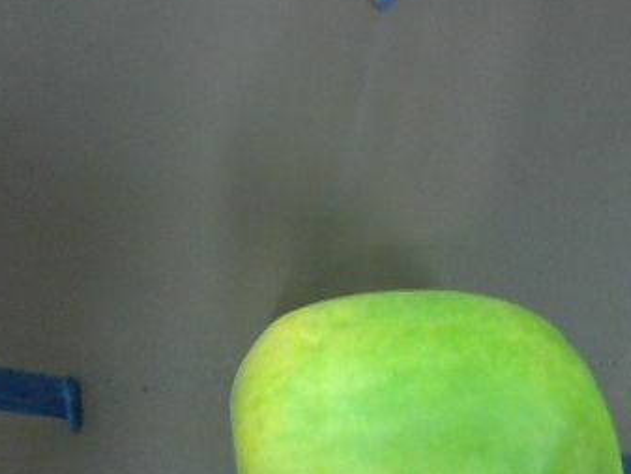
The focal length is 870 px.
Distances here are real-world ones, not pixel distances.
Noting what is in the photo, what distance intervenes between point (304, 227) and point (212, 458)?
0.06 meters

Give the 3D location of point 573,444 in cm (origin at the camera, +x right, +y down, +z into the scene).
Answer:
(5.1, 4.1, 16.9)

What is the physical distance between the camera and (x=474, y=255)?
0.20 m

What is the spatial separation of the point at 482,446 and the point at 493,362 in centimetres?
1.6

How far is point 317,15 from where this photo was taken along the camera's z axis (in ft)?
0.60

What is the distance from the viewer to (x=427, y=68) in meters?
0.19

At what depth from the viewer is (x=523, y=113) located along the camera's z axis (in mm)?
194

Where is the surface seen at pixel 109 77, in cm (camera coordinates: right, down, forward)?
(-4.2, -3.3, 18.2)

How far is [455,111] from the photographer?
192mm

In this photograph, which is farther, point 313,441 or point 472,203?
point 472,203

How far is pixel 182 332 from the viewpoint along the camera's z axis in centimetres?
19.8

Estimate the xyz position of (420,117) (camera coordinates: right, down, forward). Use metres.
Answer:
(0.023, -0.027, 0.192)

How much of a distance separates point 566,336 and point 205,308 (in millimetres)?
88

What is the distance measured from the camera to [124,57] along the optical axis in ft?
0.59

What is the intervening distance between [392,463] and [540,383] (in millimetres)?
34

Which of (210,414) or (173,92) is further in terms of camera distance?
(210,414)

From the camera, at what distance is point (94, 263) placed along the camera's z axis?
0.19 metres

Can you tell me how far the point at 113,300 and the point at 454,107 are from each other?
8.7 cm

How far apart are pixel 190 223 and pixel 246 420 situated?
0.147 ft

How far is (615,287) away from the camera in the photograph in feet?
0.69
